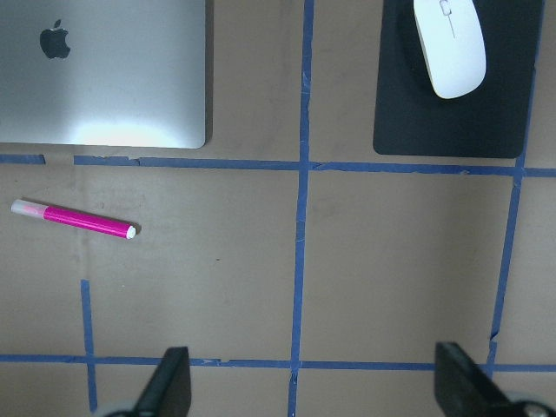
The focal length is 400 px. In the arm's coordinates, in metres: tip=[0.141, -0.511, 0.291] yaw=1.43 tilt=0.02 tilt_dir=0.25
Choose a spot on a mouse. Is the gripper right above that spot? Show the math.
Mouse: pixel (449, 48)
Where the gripper would land: (289, 226)
Gap right in the image: about 0.161 m
Gap up in the image: about 0.179 m
Image right, in the arm's axes = (cos(yaw), sin(yaw)) = (cos(1.43), sin(1.43)) = (0.140, 0.990)
Image up, in the arm's axes = (-sin(yaw), cos(yaw)) = (-0.990, 0.140)
Move = gap right * image right + gap up * image up = 0.161 * (0.140, 0.990) + 0.179 * (-0.990, 0.140) = (-0.155, 0.184) m
New position = tip + move = (0.141, -0.511) + (-0.155, 0.184) = (-0.014, -0.327) m
Length of the move = sqrt((-0.155)^2 + 0.184^2) = 0.241 m
Lined up (within 0.02 m)? 0.241 >= 0.02, so no
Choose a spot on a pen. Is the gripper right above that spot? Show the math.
Pen: pixel (74, 218)
Where the gripper would land: (289, 226)
Gap right in the image: about -0.234 m
Gap up in the image: about 0.018 m
Image right, in the arm's axes = (cos(yaw), sin(yaw)) = (cos(1.43), sin(1.43)) = (0.140, 0.990)
Image up, in the arm's axes = (-sin(yaw), cos(yaw)) = (-0.990, 0.140)
Move = gap right * image right + gap up * image up = -0.234 * (0.140, 0.990) + 0.018 * (-0.990, 0.140) = (-0.051, -0.229) m
New position = tip + move = (0.141, -0.511) + (-0.051, -0.229) = (0.090, -0.740) m
Length of the move = sqrt((-0.051)^2 + (-0.229)^2) = 0.235 m
Lined up (within 0.02 m)? 0.235 >= 0.02, so no
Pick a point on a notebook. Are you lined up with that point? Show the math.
Notebook: pixel (104, 87)
Where the gripper would land: (289, 226)
Gap right in the image: about -0.187 m
Gap up in the image: about 0.154 m
Image right, in the arm's axes = (cos(yaw), sin(yaw)) = (cos(1.43), sin(1.43)) = (0.140, 0.990)
Image up, in the arm's axes = (-sin(yaw), cos(yaw)) = (-0.990, 0.140)
Move = gap right * image right + gap up * image up = -0.187 * (0.140, 0.990) + 0.154 * (-0.990, 0.140) = (-0.179, -0.164) m
New position = tip + move = (0.141, -0.511) + (-0.179, -0.164) = (-0.038, -0.675) m
Length of the move = sqrt((-0.179)^2 + (-0.164)^2) = 0.243 m
Lined up (within 0.02 m)? 0.243 >= 0.02, so no
